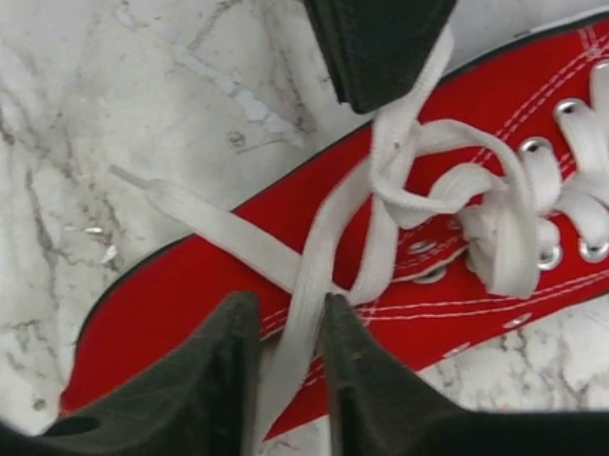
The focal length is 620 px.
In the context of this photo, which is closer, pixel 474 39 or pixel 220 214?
pixel 220 214

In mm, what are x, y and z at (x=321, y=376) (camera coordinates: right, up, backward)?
(4, -38, -156)

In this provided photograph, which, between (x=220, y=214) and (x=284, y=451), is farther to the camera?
(x=284, y=451)

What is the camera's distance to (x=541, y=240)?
15.9 centimetres

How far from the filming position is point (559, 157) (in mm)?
179

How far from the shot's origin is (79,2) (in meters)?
0.214

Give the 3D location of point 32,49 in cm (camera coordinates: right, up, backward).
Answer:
(-9.3, 6.1, -21.2)

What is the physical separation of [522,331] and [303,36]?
12.9 cm

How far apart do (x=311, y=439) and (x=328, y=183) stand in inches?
3.53

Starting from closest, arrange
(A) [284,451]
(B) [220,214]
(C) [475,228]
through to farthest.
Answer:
1. (C) [475,228]
2. (B) [220,214]
3. (A) [284,451]

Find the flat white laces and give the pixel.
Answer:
(511, 238)

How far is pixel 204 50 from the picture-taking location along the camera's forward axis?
215mm

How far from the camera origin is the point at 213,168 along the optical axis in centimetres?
21.3

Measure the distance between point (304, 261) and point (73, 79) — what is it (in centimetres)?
11.6

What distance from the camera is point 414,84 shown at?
11.5 cm

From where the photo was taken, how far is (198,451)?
0.286 ft

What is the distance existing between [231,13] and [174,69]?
28 millimetres

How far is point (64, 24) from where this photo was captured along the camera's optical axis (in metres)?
0.213
